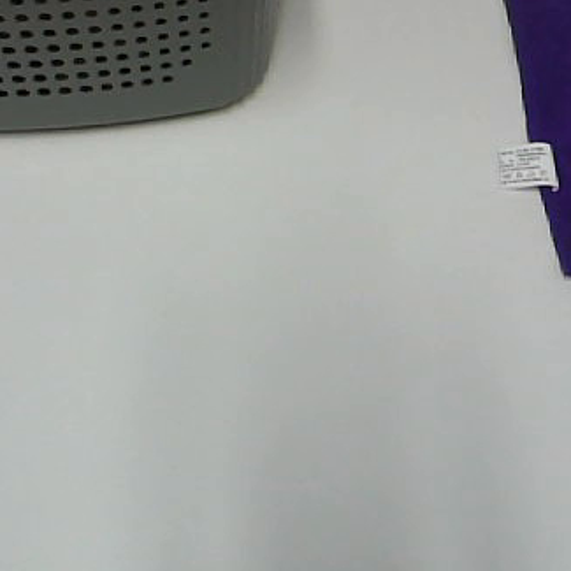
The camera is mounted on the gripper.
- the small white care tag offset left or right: right 13.0 cm
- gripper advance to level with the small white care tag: 33.7 cm
